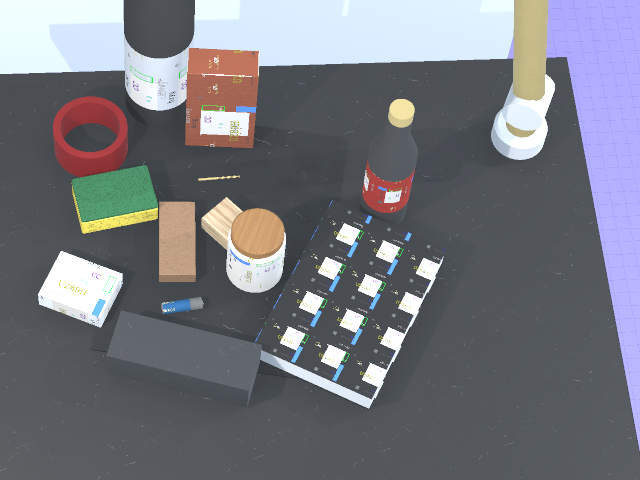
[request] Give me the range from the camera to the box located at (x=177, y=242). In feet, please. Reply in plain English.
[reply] The range from the camera to the box located at (x=177, y=242) is 8.0 ft.
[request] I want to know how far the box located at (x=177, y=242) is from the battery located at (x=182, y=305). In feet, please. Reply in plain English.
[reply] The vector from the box located at (x=177, y=242) to the battery located at (x=182, y=305) has a length of 0.3 ft.
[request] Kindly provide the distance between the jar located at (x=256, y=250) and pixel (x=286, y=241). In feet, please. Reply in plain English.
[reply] The Euclidean distance from the jar located at (x=256, y=250) to pixel (x=286, y=241) measures 0.4 ft.
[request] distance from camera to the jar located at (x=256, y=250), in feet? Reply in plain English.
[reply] From the lens, the jar located at (x=256, y=250) is about 7.7 ft away.
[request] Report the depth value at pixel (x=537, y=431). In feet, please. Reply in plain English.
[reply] The camera is separated from pixel (x=537, y=431) by 7.8 ft.
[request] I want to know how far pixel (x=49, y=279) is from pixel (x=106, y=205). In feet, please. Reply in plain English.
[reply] The vector from pixel (x=49, y=279) to pixel (x=106, y=205) has a length of 0.4 ft.
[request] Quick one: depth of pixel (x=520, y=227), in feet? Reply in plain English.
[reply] The distance between the lens and pixel (x=520, y=227) is 8.2 ft.
